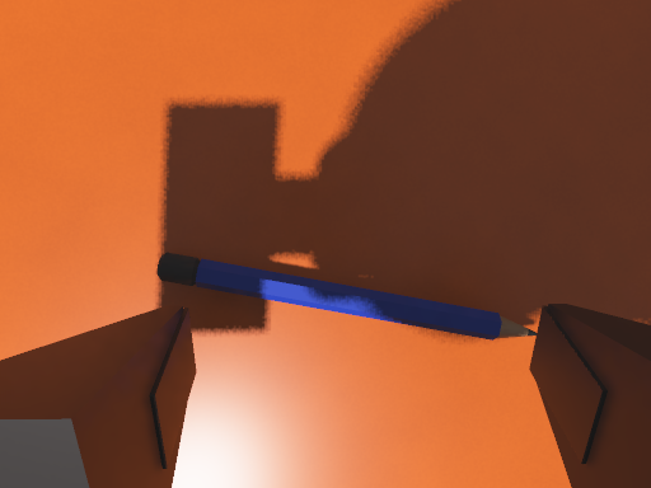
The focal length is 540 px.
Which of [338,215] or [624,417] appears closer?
[624,417]

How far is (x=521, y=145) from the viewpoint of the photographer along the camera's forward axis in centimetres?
13.7

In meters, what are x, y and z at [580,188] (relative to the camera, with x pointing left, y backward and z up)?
(-0.065, -0.138, 0.014)

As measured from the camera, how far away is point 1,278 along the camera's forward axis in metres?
0.13

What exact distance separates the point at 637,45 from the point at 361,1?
7.0 cm

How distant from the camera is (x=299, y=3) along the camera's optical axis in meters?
0.13

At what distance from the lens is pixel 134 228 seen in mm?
135

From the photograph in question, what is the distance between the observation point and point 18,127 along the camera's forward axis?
0.13 metres

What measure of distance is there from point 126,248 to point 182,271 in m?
0.02

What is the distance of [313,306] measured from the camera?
133 mm

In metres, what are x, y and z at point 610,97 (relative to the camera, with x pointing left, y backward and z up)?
(-0.072, -0.137, 0.037)

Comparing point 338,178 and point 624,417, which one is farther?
point 338,178

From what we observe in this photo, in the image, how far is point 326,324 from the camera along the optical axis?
0.14 m

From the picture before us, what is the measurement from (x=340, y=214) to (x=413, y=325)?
33mm

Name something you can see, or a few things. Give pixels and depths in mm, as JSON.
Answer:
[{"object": "pencil", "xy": [337, 298], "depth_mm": 131}]

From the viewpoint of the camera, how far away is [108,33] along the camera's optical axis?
5.17 inches

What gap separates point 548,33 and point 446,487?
11.9 centimetres
